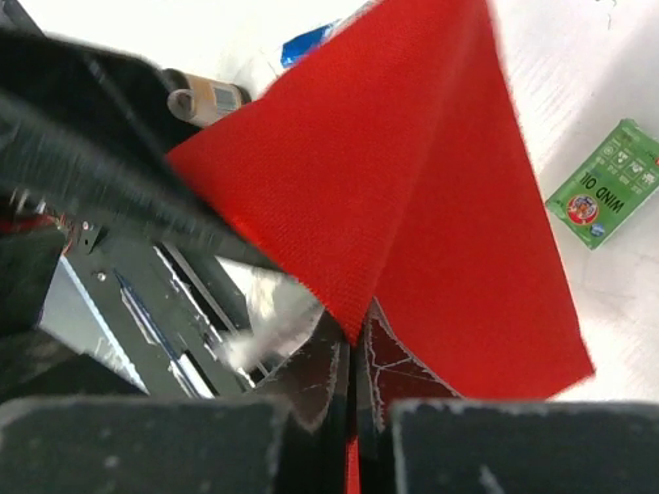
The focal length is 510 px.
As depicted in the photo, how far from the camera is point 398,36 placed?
134 mm

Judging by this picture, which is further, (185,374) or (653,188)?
(185,374)

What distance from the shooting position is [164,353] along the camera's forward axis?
0.480 meters

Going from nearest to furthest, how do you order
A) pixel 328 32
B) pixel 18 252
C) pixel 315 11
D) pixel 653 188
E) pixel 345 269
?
pixel 345 269
pixel 18 252
pixel 653 188
pixel 328 32
pixel 315 11

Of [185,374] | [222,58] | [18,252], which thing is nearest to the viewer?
[18,252]

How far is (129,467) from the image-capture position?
0.033 m

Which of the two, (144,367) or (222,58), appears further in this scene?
(144,367)

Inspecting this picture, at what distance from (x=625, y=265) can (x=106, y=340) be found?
0.482m

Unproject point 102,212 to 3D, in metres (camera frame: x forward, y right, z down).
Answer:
(0.106, -0.046, -0.007)

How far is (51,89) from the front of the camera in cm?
12.0

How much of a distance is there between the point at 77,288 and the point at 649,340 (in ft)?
1.751

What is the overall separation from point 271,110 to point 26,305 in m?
0.104

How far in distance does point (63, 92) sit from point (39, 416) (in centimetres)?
10.8

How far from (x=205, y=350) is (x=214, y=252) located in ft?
1.160

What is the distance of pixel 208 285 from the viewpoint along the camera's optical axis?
0.454 metres

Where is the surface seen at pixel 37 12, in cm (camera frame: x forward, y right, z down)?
(58.4, -32.4, -26.0)

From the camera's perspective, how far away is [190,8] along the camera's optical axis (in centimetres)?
43.4

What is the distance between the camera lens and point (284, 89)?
134 mm

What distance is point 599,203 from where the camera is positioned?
0.241m

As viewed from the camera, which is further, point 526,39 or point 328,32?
point 328,32

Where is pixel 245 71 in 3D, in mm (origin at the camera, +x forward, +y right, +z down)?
(401, -65, -136)

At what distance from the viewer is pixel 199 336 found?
17.86 inches

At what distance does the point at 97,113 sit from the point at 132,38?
1.355ft
